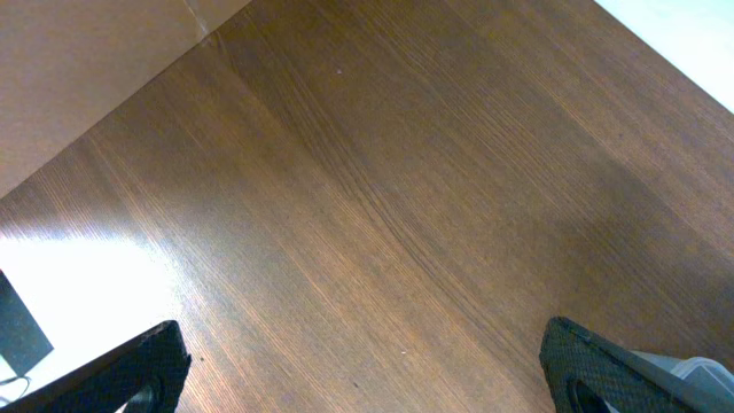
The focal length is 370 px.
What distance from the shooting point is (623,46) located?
48.5cm

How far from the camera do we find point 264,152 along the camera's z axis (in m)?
0.476

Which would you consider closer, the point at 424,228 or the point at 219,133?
the point at 424,228

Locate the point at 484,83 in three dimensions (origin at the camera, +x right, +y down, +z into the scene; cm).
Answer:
(15.0, -16.1, 48.2)

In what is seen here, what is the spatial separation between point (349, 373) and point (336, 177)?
0.231 m

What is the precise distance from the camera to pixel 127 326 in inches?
17.34

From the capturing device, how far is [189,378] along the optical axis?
0.426 metres

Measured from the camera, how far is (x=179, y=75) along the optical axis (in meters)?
0.503

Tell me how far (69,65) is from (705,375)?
709 mm

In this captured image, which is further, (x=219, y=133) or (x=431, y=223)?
(x=219, y=133)

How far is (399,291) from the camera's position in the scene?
43.5 centimetres

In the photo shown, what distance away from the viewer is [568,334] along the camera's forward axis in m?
0.085

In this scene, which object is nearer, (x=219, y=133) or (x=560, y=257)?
(x=560, y=257)

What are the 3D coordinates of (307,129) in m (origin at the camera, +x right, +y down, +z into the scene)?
(-0.078, -0.101, 0.479)

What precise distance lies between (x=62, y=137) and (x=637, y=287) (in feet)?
2.390

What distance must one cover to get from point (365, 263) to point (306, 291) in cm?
7.7

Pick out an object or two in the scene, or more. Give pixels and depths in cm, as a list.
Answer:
- desk (379, 195): 45.9 cm

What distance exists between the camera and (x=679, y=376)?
1.046 feet
